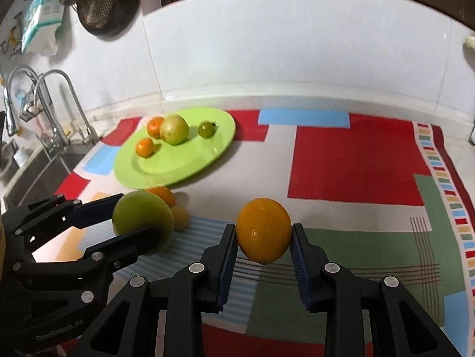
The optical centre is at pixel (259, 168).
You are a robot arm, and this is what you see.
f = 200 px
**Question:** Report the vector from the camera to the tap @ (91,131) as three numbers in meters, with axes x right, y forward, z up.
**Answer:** -0.455, 0.383, 0.113

